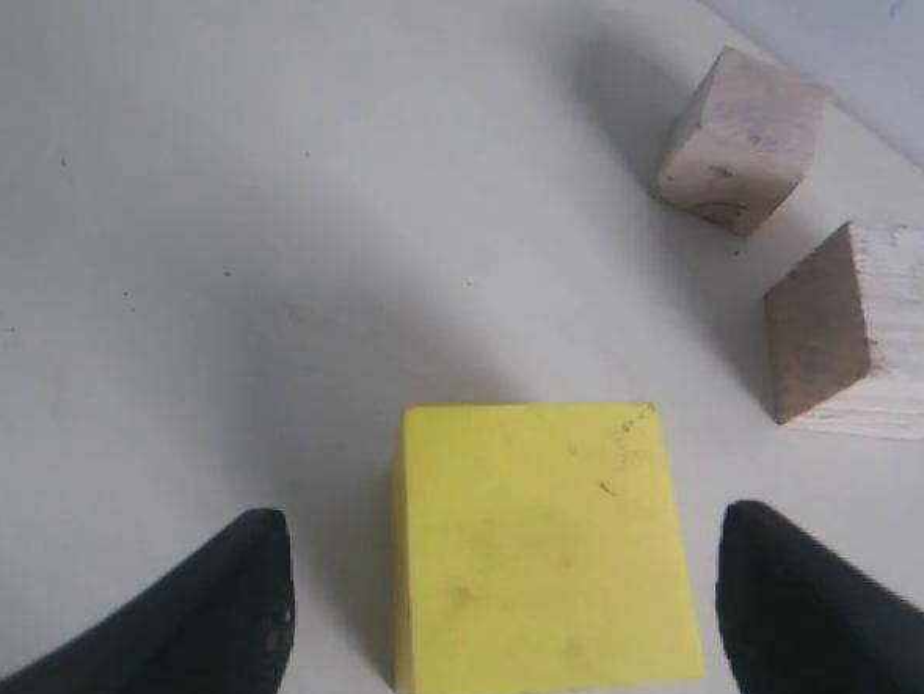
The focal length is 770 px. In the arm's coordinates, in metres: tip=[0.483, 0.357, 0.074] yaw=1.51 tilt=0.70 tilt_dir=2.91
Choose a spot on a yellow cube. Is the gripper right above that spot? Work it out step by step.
Yellow cube: at (542, 581)
Going straight down, the gripper lands at: (471, 575)
Gap right in the image: about 0.015 m
Gap up in the image: about 0.000 m
Image right, in the arm's axes = (cos(yaw), sin(yaw)) = (cos(1.51), sin(1.51)) = (0.061, 0.998)
Image up, in the arm's axes = (-sin(yaw), cos(yaw)) = (-0.998, 0.061)
Move = gap right * image right + gap up * image up = 0.015 * (0.061, 0.998) + 0.000 * (-0.998, 0.061) = (0.001, 0.015) m
Goal = tip + move = (0.483, 0.357) + (0.001, 0.015) = (0.484, 0.372) m
Distance to move = sqrt(0.001^2 + 0.015^2) = 0.015 m
Lined up (within 0.02 m)? 0.015 < 0.02, so yes
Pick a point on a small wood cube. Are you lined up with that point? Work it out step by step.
Small wood cube: at (741, 148)
Going straight down, the gripper lands at: (471, 575)
Gap right in the image: about 0.088 m
Gap up in the image: about 0.134 m
Image right, in the arm's axes = (cos(yaw), sin(yaw)) = (cos(1.51), sin(1.51)) = (0.061, 0.998)
Image up, in the arm's axes = (-sin(yaw), cos(yaw)) = (-0.998, 0.061)
Move = gap right * image right + gap up * image up = 0.088 * (0.061, 0.998) + 0.134 * (-0.998, 0.061) = (-0.128, 0.096) m
Goal = tip + move = (0.483, 0.357) + (-0.128, 0.096) = (0.355, 0.453) m
Distance to move = sqrt((-0.128)^2 + 0.096^2) = 0.160 m
Lined up (within 0.02 m)? 0.160 >= 0.02, so no
